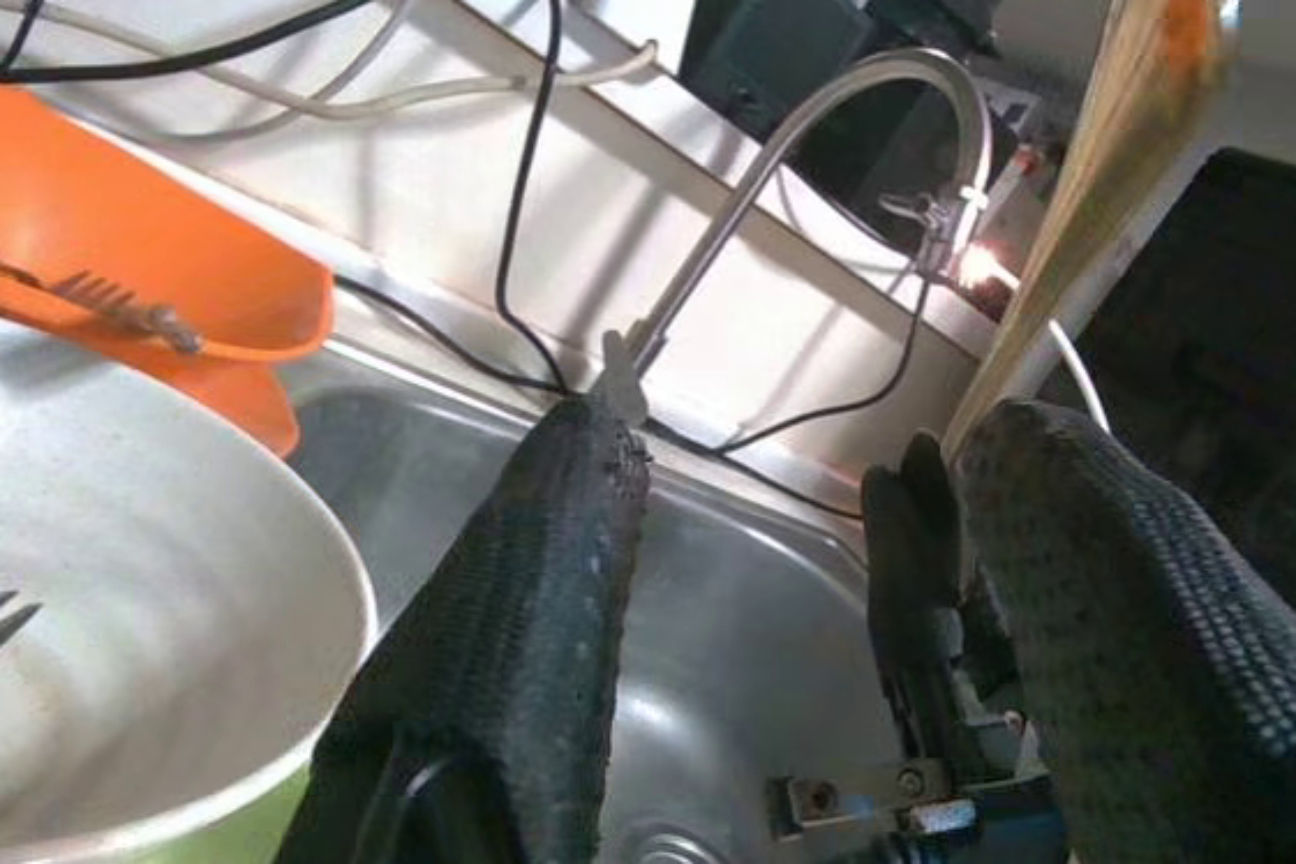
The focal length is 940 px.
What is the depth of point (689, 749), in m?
0.731
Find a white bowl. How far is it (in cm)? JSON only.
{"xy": [183, 664], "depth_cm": 23.0}
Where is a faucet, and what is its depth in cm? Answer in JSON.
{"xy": [952, 213], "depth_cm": 50.2}
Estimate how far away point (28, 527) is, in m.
0.232
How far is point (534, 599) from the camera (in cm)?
6.8
